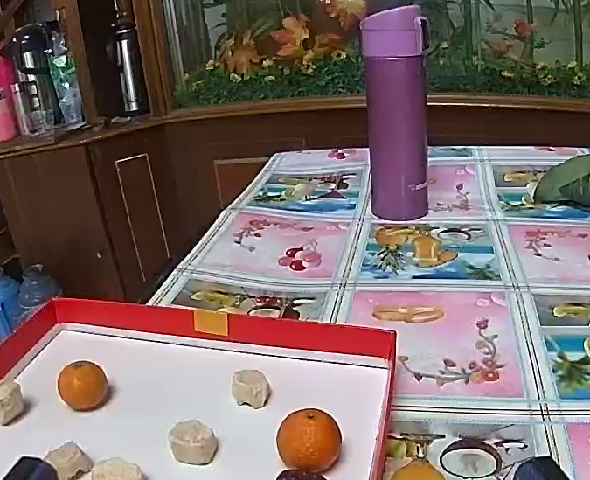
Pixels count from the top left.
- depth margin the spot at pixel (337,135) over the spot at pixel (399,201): 0.88 m
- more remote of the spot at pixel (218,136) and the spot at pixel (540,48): the spot at pixel (218,136)
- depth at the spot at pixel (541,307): 0.39 m
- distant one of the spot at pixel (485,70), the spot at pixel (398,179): the spot at pixel (485,70)
